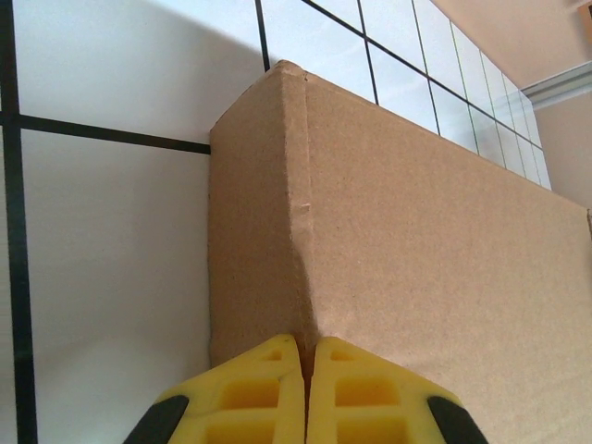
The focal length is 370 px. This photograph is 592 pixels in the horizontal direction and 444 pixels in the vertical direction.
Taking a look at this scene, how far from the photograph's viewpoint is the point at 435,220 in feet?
0.492

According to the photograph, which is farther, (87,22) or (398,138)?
(398,138)

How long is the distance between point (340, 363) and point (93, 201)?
8.5 cm

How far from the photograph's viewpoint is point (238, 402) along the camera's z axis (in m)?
0.072

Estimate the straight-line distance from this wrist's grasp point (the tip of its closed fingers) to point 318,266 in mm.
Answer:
25

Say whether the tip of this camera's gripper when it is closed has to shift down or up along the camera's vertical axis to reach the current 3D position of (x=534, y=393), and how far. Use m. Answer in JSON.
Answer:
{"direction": "down", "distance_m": 0.053}

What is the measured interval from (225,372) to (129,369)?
0.165 ft

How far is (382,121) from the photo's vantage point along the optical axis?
0.454ft

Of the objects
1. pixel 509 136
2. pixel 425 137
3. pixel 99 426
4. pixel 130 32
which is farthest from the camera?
pixel 509 136

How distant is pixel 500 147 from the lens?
46.2 centimetres

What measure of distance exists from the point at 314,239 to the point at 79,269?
0.067 meters

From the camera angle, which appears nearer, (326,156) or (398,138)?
(326,156)

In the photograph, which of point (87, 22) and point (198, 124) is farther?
point (198, 124)

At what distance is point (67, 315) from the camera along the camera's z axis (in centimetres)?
9.8

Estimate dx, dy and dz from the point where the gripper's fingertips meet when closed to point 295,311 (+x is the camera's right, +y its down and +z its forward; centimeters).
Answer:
(-0.1, -1.1, 0.4)

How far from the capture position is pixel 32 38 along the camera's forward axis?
0.105 m

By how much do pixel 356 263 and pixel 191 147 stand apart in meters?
0.074

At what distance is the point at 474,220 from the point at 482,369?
66 millimetres

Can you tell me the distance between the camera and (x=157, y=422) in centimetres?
5.7

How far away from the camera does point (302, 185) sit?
4.22 inches

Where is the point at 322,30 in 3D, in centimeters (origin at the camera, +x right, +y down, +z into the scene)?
(1.7, -11.4, 21.5)

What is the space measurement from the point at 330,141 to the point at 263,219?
3.4cm

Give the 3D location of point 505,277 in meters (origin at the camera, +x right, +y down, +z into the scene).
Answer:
(0.107, 0.027, 0.184)

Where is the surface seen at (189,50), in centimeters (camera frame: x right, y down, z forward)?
(-4.2, -6.9, 14.4)

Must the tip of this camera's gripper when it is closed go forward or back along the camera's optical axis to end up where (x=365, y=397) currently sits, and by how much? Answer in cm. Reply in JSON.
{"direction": "back", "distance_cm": 2.1}

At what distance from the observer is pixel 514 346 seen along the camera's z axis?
179 millimetres

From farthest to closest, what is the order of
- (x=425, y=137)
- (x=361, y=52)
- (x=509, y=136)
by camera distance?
(x=509, y=136) > (x=361, y=52) > (x=425, y=137)
